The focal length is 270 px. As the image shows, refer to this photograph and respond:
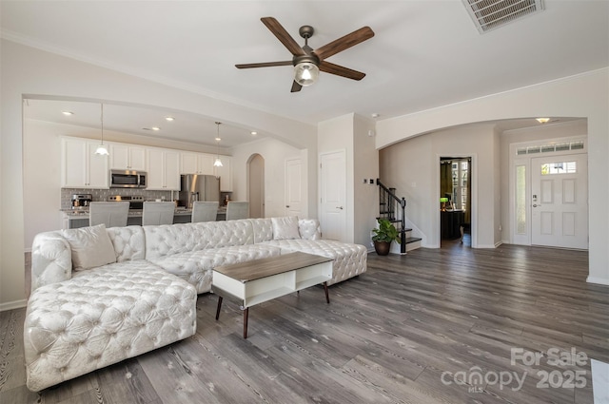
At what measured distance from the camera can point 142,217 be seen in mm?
4641

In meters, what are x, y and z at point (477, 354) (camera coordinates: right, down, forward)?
(1.30, 1.15, 2.01)

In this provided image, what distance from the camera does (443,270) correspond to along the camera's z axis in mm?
4328

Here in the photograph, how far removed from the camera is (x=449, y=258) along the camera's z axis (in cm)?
523

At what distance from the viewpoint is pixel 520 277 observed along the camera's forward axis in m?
3.95

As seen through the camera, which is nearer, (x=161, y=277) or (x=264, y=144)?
(x=161, y=277)

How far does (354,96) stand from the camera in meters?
4.36

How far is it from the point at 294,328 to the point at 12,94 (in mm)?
3743

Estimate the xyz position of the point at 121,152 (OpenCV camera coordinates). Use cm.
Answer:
(-425, -115, 620)

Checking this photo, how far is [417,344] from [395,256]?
341cm

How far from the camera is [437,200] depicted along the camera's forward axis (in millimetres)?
6266

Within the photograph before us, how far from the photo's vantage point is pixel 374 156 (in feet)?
19.3

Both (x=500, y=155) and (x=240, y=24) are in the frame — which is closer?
(x=240, y=24)

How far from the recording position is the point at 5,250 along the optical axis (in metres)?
2.77

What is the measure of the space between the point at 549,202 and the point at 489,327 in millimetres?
5701

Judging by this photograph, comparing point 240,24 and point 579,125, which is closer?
point 240,24

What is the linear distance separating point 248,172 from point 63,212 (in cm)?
431

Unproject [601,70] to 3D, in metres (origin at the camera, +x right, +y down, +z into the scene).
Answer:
(3.85, -1.70, 3.46)

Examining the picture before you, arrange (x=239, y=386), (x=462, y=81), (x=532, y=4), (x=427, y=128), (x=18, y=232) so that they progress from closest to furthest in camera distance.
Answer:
(x=239, y=386) → (x=532, y=4) → (x=18, y=232) → (x=462, y=81) → (x=427, y=128)

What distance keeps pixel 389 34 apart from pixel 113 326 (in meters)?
3.44

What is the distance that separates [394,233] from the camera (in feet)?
17.7

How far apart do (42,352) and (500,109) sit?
5825 mm

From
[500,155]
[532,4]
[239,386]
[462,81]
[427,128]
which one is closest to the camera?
[239,386]
